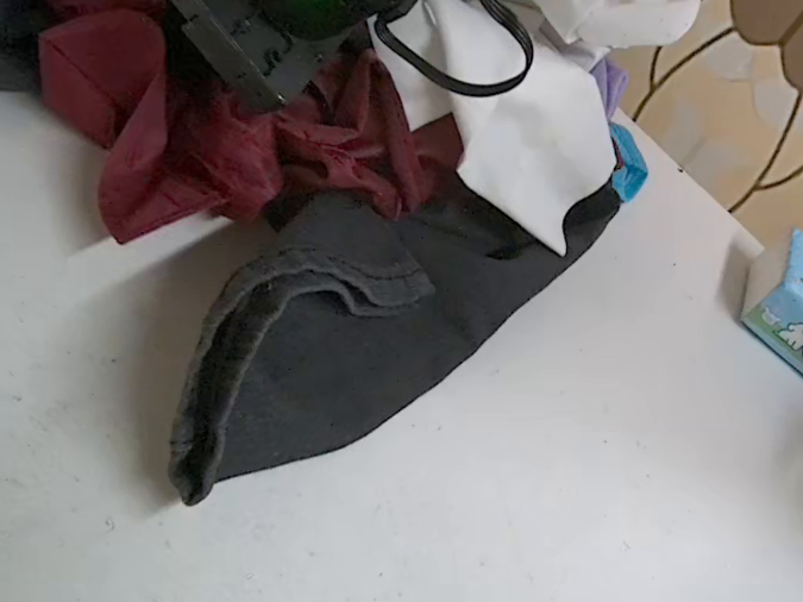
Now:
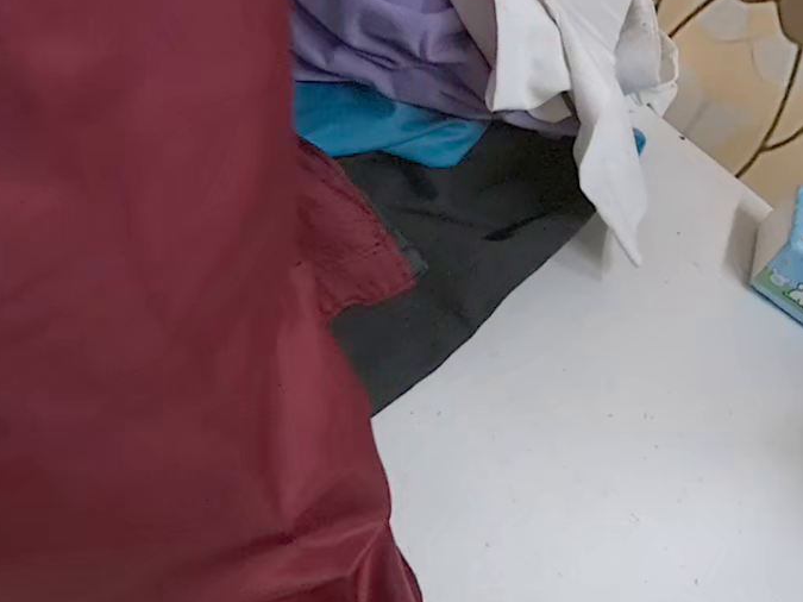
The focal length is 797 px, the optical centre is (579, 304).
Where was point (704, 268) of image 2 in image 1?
[697, 301]
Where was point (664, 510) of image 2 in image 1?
[653, 540]
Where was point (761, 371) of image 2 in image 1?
[749, 408]
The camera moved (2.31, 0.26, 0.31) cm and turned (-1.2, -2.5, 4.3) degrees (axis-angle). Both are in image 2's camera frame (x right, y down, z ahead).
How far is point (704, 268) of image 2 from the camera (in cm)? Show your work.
Match in image 1: (697, 301)
Lens distortion: small
Corrected for the turn = (697, 301) rotated by (1.2, 2.5, -4.3) degrees = (732, 274)
Disparity in x = 732 - 704 = 28 px
Pixels from centre = 732 - 579 = 153 px
Depth = (focal length * move right - pixels from centre * move ahead) / disparity = (797 * 2.31 - 153 * 0.31) / 28 = (1841.07 - 47.43) / 28 = 1793.64 / 28 = 64.1 cm
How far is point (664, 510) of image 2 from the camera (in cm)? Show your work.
Match in image 1: (653, 540)
Lens distortion: small, but non-square pixels can throw off triangulation
Depth by eye ~ 44.9 cm
